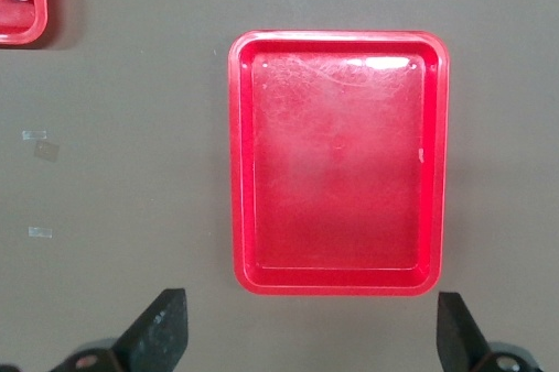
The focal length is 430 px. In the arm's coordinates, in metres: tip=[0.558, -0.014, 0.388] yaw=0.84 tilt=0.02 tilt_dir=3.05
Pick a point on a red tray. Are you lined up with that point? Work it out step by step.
Red tray: pixel (335, 161)
Spot straight below the gripper: (336, 161)
Error right in the picture ≈ -0.001 m
Error up in the picture ≈ 0.000 m
Picture right, in the arm's axes = (cos(yaw), sin(yaw)) = (cos(0.84), sin(0.84)) = (0.667, 0.745)
Picture up, in the arm's axes = (-sin(yaw), cos(yaw)) = (-0.745, 0.667)
Move = error right · picture right + error up · picture up = -0.001 · (0.667, 0.745) + 0.000 · (-0.745, 0.667) = (-0.001, -0.001) m
Goal = tip + move = (0.558, -0.014) + (-0.001, -0.001) = (0.557, -0.015) m
Distance to move = √((-0.001)² + (-0.001)²) = 0.001 m
Lined up (within 0.02 m)? 0.001 < 0.02, so yes
